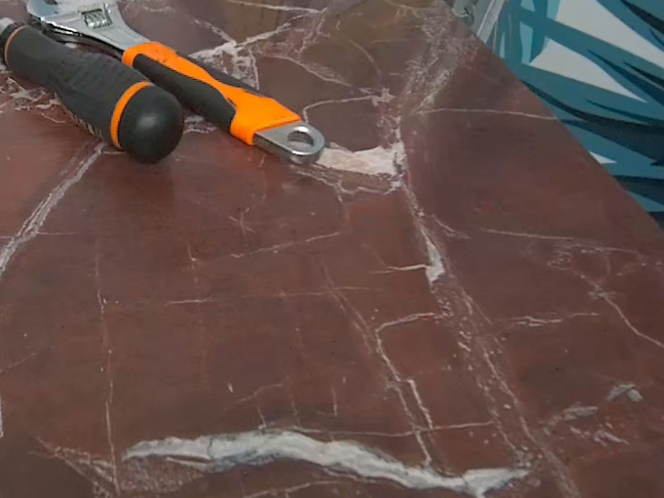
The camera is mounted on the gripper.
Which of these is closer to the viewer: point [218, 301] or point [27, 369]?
Point [27, 369].
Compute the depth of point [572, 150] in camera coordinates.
37.4 cm.
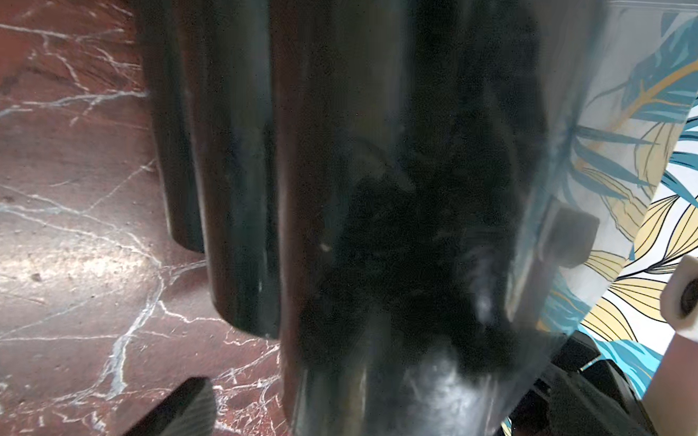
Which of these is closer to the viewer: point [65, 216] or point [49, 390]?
Point [65, 216].
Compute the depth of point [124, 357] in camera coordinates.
23.3 cm.
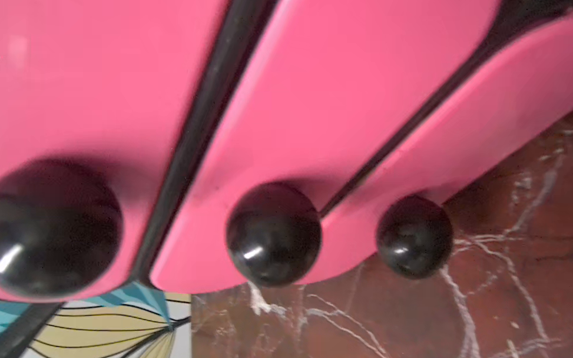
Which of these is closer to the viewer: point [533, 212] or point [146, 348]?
Point [533, 212].
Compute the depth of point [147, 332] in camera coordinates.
59.1 cm.
